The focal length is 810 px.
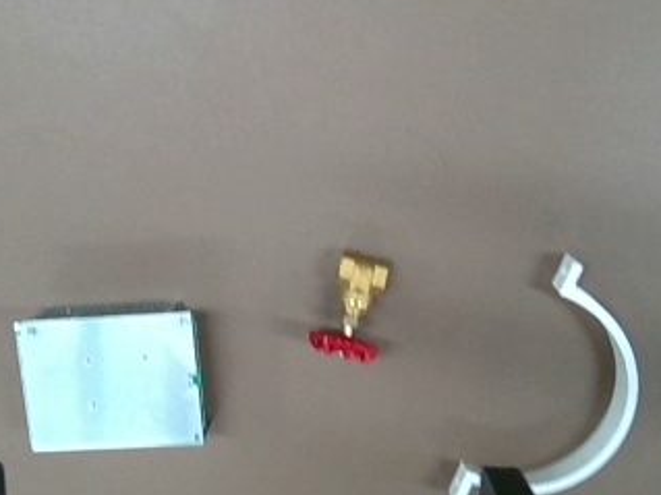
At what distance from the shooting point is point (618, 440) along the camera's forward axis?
59.0 centimetres

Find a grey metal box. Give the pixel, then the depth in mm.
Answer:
(112, 377), 574 mm

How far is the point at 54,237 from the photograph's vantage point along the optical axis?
0.59 meters

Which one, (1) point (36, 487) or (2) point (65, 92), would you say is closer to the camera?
(2) point (65, 92)

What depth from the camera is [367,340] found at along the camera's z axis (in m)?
0.60

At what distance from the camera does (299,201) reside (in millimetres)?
585

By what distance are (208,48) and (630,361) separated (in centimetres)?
37.2

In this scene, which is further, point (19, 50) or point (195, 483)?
point (195, 483)

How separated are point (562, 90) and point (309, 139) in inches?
7.14

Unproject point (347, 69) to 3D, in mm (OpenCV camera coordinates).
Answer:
(11, -127, 565)

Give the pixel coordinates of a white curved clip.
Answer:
[626, 396]

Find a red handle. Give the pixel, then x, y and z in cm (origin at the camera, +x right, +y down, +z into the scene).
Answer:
(342,346), at (0.8, 6.9, 56.7)

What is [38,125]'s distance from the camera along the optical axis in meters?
0.57

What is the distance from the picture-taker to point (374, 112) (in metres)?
0.57

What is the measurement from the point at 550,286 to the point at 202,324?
0.847 feet

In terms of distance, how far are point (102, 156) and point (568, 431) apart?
1.323ft

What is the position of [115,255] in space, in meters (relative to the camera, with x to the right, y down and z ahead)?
(-0.161, 0.006, 0.594)

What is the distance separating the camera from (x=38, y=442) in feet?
1.92

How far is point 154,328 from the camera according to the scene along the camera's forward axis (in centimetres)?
56.6
